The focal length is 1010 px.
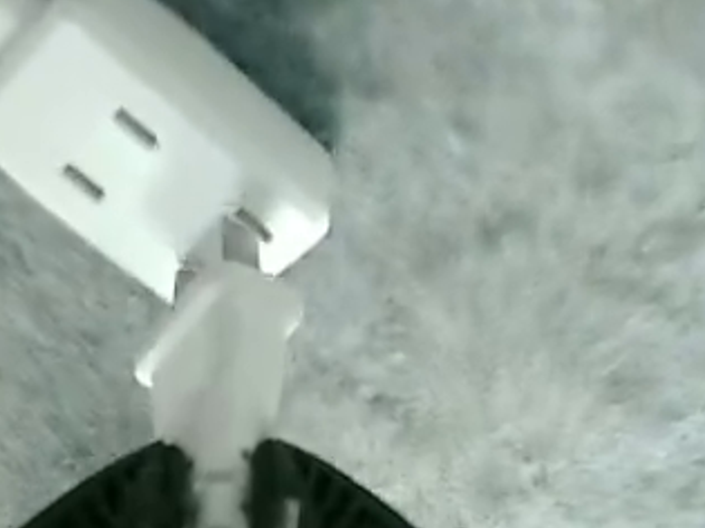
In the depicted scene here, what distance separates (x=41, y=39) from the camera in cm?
13.1

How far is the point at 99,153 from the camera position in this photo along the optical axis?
0.139m

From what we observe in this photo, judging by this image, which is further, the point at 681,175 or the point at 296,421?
the point at 296,421

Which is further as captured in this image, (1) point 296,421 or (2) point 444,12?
(1) point 296,421

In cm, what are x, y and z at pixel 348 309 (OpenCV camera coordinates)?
(-0.1, 0.8, 17.4)

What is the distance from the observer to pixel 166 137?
137mm

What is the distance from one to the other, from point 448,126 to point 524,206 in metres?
0.019

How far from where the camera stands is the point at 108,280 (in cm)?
17.2

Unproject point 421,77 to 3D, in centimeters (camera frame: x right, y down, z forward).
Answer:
(1.0, -2.7, 14.9)

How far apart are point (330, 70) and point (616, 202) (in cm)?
4.9

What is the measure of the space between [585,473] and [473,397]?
0.029 m

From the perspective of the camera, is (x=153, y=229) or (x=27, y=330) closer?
(x=153, y=229)

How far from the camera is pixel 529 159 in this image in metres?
0.156

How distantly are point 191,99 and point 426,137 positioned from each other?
39mm

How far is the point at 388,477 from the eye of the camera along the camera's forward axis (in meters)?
0.196

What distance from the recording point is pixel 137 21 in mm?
133

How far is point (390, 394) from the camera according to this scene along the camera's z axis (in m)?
0.184
